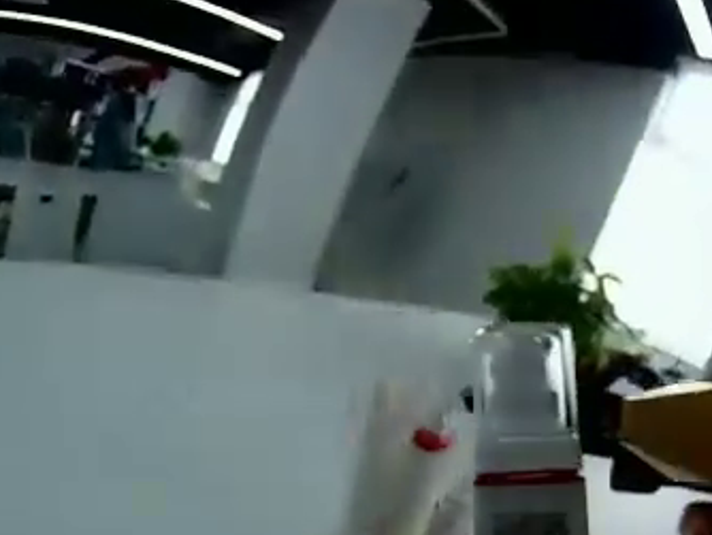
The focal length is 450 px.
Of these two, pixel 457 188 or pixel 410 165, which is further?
pixel 410 165

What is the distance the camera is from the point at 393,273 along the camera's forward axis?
3304 millimetres

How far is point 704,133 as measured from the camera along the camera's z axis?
1912 mm

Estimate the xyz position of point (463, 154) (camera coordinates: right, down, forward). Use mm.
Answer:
(700, -797, 3038)

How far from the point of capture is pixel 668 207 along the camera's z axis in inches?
79.18

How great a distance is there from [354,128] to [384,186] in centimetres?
68.7

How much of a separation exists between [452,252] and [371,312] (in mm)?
1772

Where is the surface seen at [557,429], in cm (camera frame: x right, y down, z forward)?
(4.8, 3.9, 9.7)

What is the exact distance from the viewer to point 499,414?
4.15 inches

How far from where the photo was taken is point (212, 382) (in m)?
0.625

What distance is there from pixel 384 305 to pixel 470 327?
1.105 feet

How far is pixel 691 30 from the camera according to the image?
167.4 centimetres

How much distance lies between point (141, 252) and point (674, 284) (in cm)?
237.5

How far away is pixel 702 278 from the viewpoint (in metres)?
1.817

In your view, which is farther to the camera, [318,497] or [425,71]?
[425,71]

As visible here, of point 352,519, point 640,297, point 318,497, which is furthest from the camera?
point 640,297

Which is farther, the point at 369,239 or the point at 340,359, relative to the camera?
the point at 369,239

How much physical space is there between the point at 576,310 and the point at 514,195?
187.4 cm

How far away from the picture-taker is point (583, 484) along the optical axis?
0.086 metres

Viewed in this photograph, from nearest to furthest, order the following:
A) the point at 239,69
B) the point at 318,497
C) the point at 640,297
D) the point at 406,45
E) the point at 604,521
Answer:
the point at 318,497 → the point at 604,521 → the point at 640,297 → the point at 406,45 → the point at 239,69

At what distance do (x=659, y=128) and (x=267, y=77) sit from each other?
2466mm

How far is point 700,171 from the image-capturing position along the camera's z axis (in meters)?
1.906

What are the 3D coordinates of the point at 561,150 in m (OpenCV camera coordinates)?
(1.200, -0.766, 2.531)
